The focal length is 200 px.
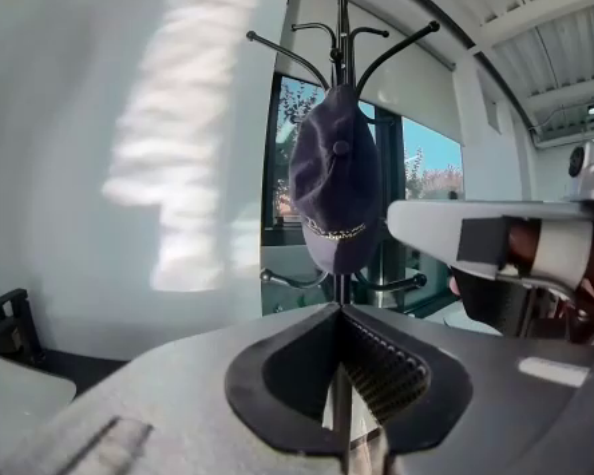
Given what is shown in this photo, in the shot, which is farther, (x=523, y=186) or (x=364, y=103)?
(x=523, y=186)

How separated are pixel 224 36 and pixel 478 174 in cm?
180.5

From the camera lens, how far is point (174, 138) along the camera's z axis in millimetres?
447

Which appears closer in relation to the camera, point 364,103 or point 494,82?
point 364,103

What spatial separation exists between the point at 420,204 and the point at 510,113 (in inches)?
121.62

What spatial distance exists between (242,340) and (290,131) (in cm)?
88.2

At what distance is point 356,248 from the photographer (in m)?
0.274

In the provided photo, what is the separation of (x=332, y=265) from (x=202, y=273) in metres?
0.352

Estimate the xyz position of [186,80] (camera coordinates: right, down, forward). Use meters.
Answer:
(-0.319, -0.404, 0.431)

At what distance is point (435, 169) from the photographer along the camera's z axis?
113.2 centimetres

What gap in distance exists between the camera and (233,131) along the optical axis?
490 mm

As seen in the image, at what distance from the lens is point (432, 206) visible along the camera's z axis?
8.1cm

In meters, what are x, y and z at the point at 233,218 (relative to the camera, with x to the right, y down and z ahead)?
(-0.162, -0.045, 0.513)

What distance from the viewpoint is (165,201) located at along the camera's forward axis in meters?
0.458

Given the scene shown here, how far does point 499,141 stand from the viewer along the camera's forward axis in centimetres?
139.4

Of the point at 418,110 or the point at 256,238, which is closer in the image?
the point at 256,238

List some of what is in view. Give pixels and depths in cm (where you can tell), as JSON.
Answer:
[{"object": "stand", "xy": [341, 4]}, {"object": "cap", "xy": [336, 183], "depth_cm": 19.6}]

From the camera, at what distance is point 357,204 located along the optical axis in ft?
0.707
